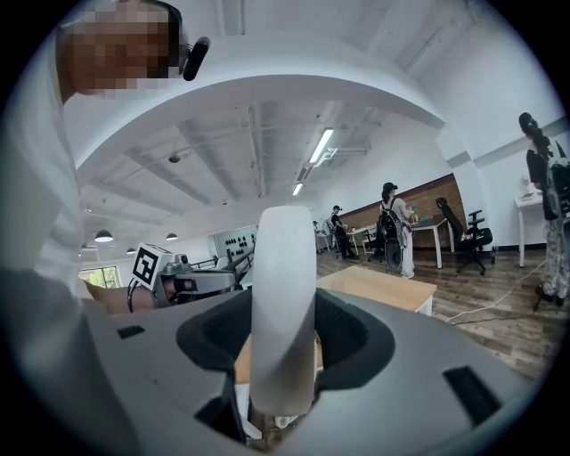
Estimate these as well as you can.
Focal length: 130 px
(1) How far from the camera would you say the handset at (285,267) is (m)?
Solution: Estimated at 0.093 m.
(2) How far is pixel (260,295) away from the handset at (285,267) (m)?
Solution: I'd say 0.026 m.
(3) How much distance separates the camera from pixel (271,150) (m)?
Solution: Roughly 3.369 m from the viewpoint.
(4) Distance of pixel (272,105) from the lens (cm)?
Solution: About 195.1 cm.
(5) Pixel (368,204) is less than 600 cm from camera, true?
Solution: yes
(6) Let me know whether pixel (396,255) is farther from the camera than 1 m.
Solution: yes
